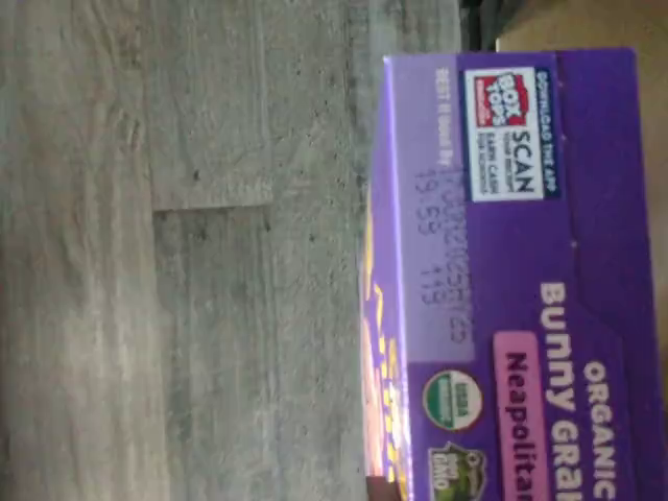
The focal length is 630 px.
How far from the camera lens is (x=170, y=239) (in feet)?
1.47

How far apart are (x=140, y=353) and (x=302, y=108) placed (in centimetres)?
20.8

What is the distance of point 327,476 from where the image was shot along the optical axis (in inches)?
17.72

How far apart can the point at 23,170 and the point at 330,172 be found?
0.704 feet

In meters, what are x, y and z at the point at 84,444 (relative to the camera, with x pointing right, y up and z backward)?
(-0.181, -0.127, -0.443)

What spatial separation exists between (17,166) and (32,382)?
0.15 metres

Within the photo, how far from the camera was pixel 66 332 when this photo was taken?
0.44 meters

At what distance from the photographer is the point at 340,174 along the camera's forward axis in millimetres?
451

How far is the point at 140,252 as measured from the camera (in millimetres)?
446

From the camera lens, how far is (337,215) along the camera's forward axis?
45.1cm

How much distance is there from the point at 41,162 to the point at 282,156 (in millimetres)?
168

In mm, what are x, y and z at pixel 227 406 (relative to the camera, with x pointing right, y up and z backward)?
(-82, -102, -447)

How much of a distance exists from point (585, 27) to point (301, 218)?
0.22 meters

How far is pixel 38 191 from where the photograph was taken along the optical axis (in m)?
0.44

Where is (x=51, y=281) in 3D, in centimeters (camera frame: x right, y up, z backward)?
(-20.4, -1.4, -44.3)

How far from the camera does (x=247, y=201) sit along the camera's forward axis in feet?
1.47

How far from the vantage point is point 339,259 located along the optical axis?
0.45 metres

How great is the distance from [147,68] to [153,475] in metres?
0.29
